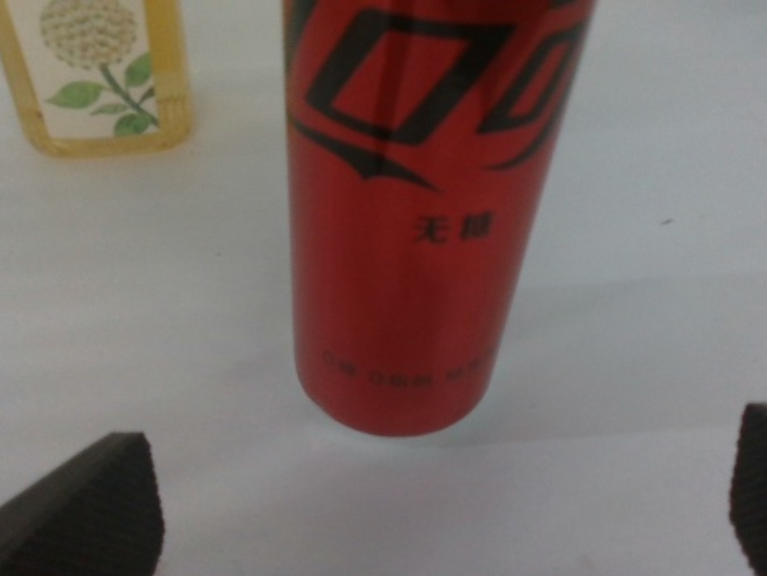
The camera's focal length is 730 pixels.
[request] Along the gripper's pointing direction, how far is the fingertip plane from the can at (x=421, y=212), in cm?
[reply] ~3.5 cm.
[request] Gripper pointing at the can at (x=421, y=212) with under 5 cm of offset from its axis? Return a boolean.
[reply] True
